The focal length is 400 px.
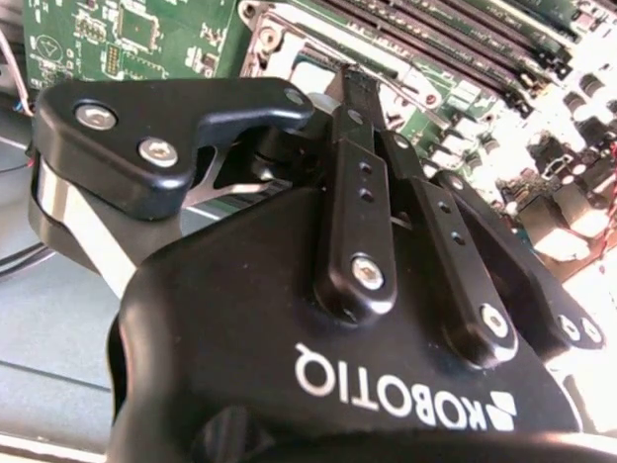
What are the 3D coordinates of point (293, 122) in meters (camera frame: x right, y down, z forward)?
(-0.004, -0.029, 0.103)

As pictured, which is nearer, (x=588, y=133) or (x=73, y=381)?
(x=73, y=381)

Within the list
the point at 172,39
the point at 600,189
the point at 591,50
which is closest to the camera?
the point at 591,50

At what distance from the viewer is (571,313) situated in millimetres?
88

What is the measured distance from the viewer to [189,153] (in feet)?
0.245

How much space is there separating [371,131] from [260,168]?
3.3cm

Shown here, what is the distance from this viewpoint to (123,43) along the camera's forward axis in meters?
0.185

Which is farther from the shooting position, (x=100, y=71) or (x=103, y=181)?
(x=100, y=71)

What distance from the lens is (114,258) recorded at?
0.068 m

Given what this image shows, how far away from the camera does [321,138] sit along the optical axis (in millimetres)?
108

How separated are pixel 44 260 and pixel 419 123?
0.643 feet

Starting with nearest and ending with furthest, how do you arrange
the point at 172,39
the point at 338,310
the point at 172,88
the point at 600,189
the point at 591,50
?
the point at 338,310 < the point at 172,88 < the point at 591,50 < the point at 172,39 < the point at 600,189

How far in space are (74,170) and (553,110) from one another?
0.208m

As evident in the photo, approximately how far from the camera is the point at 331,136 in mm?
102

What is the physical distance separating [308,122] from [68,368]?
5.54 inches

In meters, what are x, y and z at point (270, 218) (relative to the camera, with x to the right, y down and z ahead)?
(-0.007, -0.003, 0.074)

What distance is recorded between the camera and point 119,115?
73mm

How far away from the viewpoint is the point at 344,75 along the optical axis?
5.39 inches

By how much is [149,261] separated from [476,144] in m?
0.192

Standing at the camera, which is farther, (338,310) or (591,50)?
(591,50)

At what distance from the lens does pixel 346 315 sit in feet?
0.203

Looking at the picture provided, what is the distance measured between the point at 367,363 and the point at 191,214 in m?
0.195

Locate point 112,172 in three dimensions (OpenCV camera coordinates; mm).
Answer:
(-33, -10, 67)
